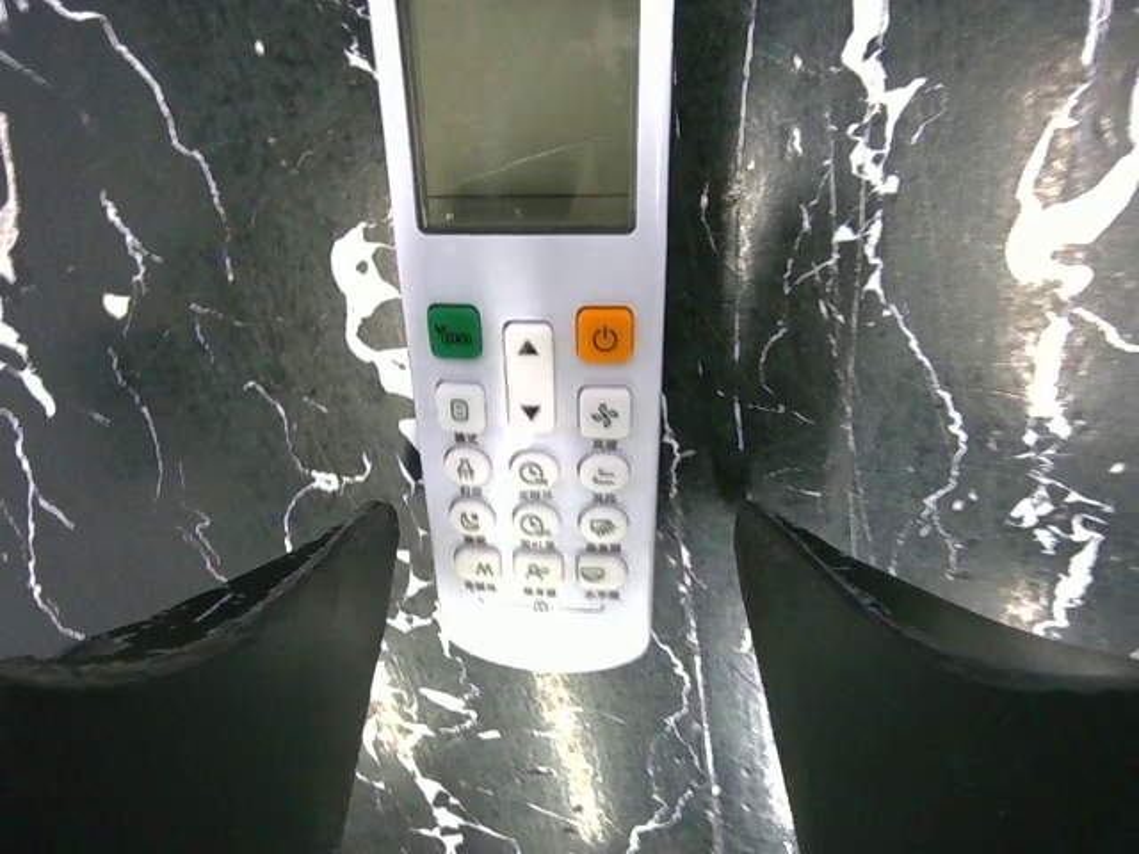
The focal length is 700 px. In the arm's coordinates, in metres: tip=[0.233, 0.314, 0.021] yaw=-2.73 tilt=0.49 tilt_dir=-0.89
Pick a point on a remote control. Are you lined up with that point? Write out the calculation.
Remote control: at (527, 107)
Where the gripper would land: (568, 525)
Gap right in the picture ≈ -0.004 m
Gap up in the picture ≈ 0.080 m
Picture right, in the arm's axes = (cos(yaw), sin(yaw)) = (cos(-2.73), sin(-2.73)) = (-0.916, -0.400)
Picture up, in the arm's axes = (-sin(yaw), cos(yaw)) = (0.400, -0.916)
Move = gap right × picture right + gap up × picture up = -0.004 × (-0.916, -0.400) + 0.080 × (0.400, -0.916) = (0.036, -0.072) m
Goal = tip + move = (0.233, 0.314) + (0.036, -0.072) = (0.269, 0.242) m
Distance to move = √(0.036² + (-0.072)²) = 0.080 m
Lined up (within 0.02 m)? 0.080 ≥ 0.02, so no
